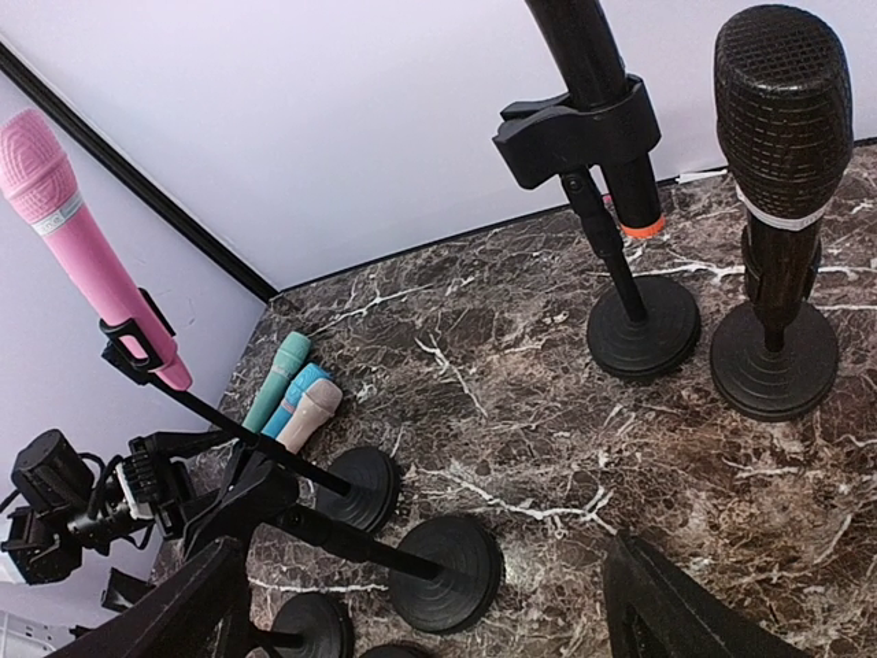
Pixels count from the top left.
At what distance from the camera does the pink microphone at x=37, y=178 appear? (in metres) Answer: Looking through the camera, the pink microphone at x=37, y=178 is about 0.190 meters away.
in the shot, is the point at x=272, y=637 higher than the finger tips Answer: No.
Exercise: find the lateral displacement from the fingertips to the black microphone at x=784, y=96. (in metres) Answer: Lining my fingers up with the black microphone at x=784, y=96 takes a sideways move of 0.084 meters to the right.
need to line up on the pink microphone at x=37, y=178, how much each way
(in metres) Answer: For a straight-on approach to the pink microphone at x=37, y=178, shift the end effector 0.217 meters to the left and 0.081 meters up.
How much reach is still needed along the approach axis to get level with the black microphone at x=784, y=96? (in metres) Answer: The approach depth from the fingertips to the black microphone at x=784, y=96 is about 0.033 meters.
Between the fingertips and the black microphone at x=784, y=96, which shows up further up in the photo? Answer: The black microphone at x=784, y=96 is further up in the photo.
